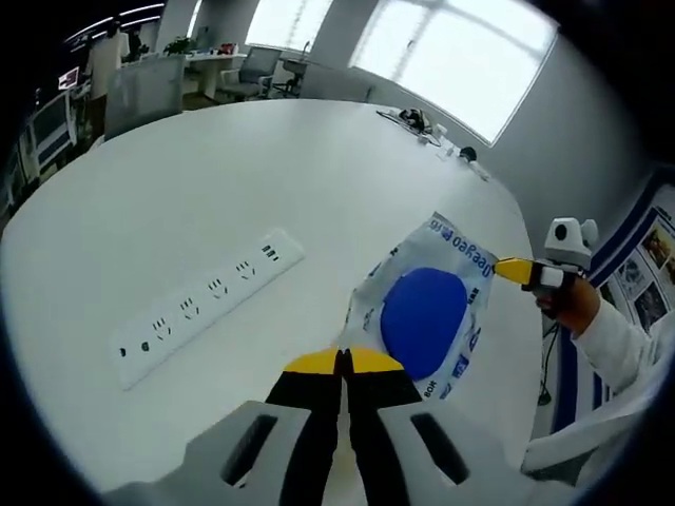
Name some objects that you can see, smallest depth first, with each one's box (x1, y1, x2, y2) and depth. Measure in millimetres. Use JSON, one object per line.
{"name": "blue plastic object", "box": [381, 268, 467, 381], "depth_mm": 168}
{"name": "gray office chair", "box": [219, 47, 282, 100], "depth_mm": 1784}

